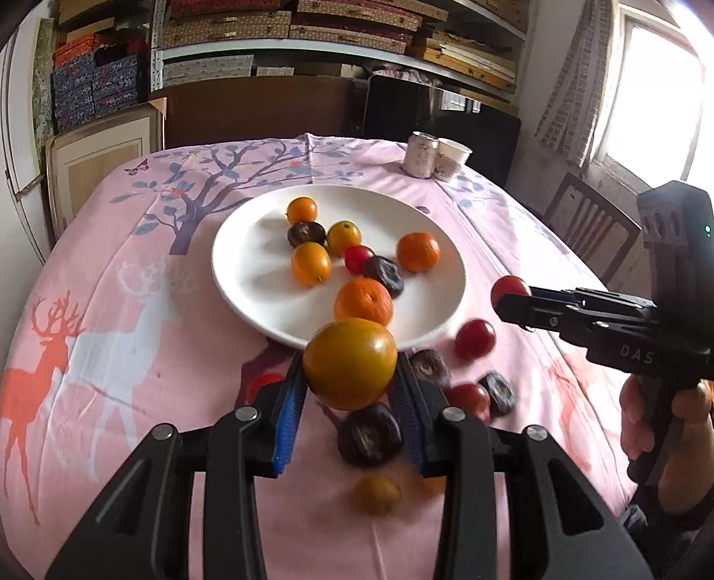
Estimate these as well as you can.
For my depth test, please say which of the spot at pixel <351, 76> and the spot at pixel <184, 380> is the farther object.
Answer: spot at pixel <351, 76>
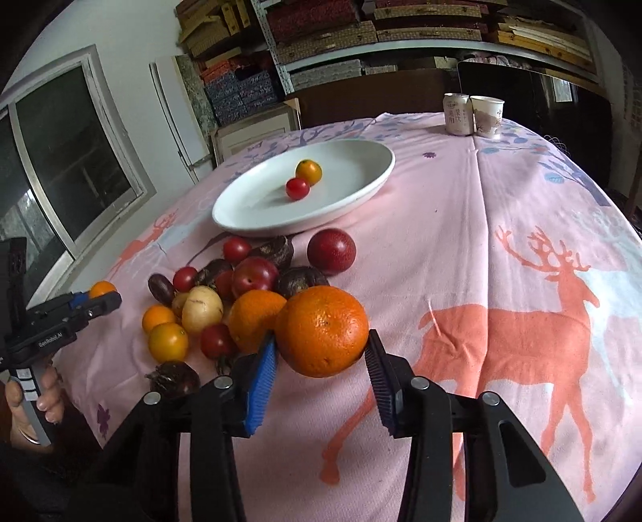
For my depth test, please say which of the spot at pixel <269, 176> and the spot at pixel <445, 352> is the farther object.
Answer: spot at pixel <269, 176>
